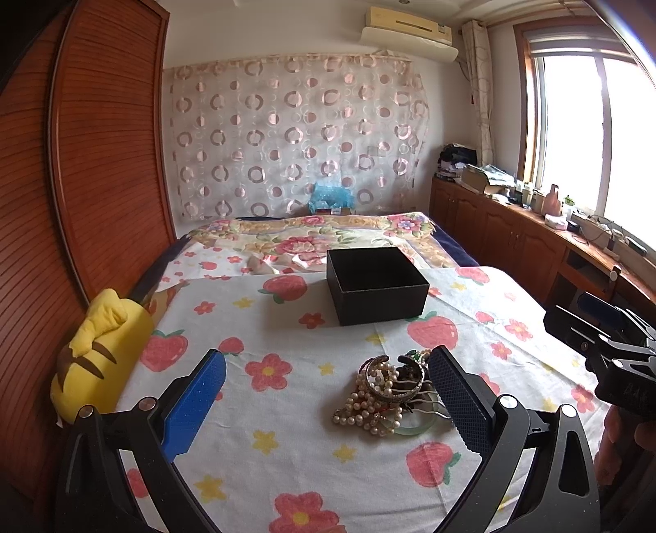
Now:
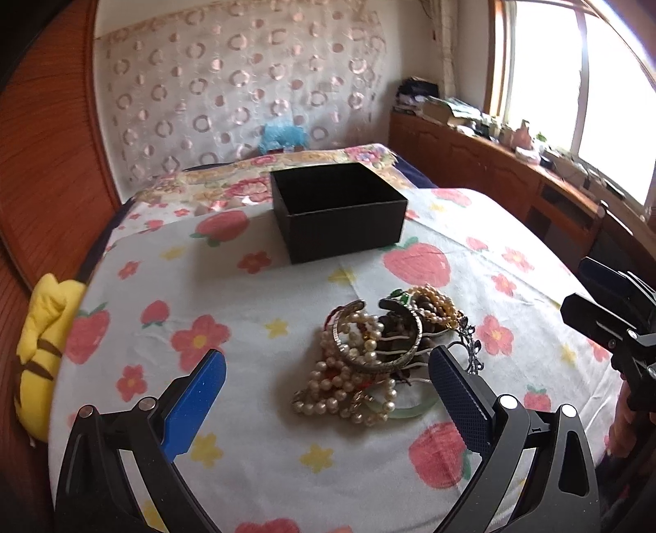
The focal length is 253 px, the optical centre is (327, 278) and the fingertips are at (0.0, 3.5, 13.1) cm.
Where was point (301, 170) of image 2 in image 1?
[352, 252]
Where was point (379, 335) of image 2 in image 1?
[395, 378]
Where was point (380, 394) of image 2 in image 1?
[391, 416]
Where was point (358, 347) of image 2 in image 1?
[380, 385]
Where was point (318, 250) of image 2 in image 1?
[360, 318]
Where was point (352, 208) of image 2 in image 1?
[388, 289]
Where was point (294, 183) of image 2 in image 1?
[346, 264]
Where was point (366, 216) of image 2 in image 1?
[397, 295]
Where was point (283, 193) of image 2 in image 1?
[338, 273]
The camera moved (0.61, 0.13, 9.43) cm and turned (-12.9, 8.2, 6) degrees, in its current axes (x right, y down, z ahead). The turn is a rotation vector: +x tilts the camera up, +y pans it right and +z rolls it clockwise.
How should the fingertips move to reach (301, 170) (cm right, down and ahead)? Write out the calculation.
Same point in image 1: (352, 252)
Lens distortion: too large to triangulate
Depth by eye: about 30.8 cm
Right of the camera: about -3.5 cm
Down from the camera: about -14.1 cm
From the fingertips = (right, down, depth) - fingertips = (-3.5, -14.1, 30.8) - (0.0, 3.5, 13.1) = (-3.5, -17.6, 17.7) cm
Between the fingers? no
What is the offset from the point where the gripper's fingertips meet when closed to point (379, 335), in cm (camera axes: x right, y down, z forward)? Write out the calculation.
Same point in image 1: (395, 378)
Lens distortion: too large to triangulate
Depth by eye: about 16.5 cm
Right of the camera = (x - centre x) * depth / focal length = (379 - 327) * 16.5 / 253 = 3.4 cm
Down from the camera = (y - centre y) * depth / focal length = (335 - 278) * 16.5 / 253 = 3.7 cm
From the fingertips = (right, down, depth) - fingertips = (3.4, 3.7, 16.5) - (0.0, 3.5, 13.1) = (3.4, 0.2, 3.4) cm
Between the fingers? no
